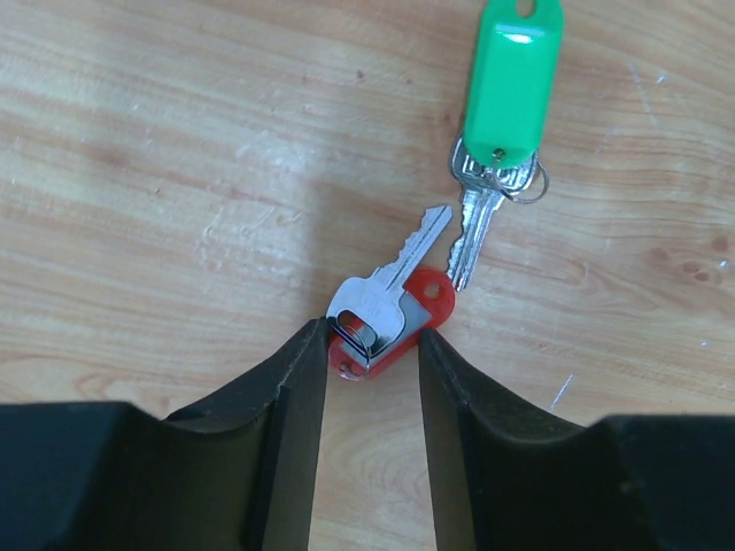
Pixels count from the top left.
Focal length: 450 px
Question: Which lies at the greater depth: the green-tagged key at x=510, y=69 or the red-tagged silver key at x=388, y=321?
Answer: the red-tagged silver key

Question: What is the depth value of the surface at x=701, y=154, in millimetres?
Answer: roughly 133mm

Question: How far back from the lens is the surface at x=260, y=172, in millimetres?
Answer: roughly 135mm

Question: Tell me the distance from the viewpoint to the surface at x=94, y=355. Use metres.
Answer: roughly 0.155m

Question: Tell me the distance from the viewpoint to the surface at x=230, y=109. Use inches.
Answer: roughly 5.1in

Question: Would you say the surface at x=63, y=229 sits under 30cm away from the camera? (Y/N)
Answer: Y

